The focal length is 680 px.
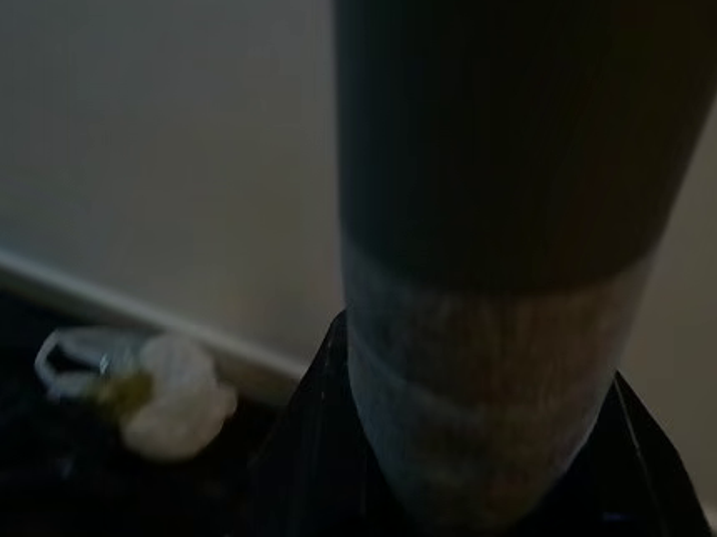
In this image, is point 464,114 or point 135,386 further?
point 135,386

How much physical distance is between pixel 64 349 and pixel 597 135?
85.9 centimetres

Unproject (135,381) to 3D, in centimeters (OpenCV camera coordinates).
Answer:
(-24.1, 12.2, 76.3)

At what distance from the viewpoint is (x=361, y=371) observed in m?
0.06

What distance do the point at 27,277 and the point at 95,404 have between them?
237 mm

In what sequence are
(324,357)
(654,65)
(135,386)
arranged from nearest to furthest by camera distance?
(654,65) < (324,357) < (135,386)

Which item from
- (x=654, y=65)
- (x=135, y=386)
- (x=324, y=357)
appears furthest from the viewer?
(x=135, y=386)

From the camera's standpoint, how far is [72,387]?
773 millimetres

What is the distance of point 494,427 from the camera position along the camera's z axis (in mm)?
58

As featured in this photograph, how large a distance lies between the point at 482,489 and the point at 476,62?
0.04 m

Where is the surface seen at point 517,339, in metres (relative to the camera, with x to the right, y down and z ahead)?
(0.013, 0.006, 0.057)

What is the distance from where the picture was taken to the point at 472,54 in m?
0.05

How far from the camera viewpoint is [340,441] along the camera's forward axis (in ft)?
0.22

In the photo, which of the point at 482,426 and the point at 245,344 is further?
the point at 245,344

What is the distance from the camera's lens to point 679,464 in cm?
6.7

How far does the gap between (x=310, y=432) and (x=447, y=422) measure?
0.02m

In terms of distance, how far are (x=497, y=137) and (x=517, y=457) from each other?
0.03 m

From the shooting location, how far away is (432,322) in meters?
0.06

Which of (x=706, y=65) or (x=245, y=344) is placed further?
(x=245, y=344)

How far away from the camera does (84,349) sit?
31.98 inches

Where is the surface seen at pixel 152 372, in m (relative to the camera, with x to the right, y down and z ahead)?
(-0.225, 0.114, 0.767)

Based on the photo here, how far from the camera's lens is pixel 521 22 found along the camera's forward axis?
0.143ft
